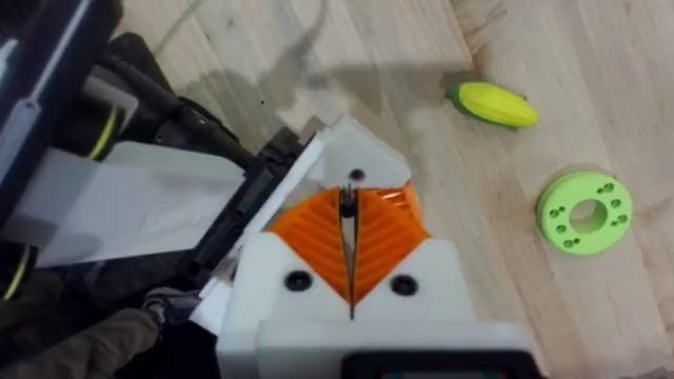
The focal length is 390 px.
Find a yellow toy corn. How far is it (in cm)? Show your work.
Pixel: (495, 103)
Edge pixels: (446, 88), (537, 118)
Size in the image = √((537 - 446)² + (118 - 88)²) = 96 px
Real size ≈ 9.2 cm
Distance = focal length · real size / size in the image = 390 · 9.2 / 96 = 37.4 cm
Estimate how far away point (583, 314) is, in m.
0.444
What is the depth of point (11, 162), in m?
0.104
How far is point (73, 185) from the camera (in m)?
0.138
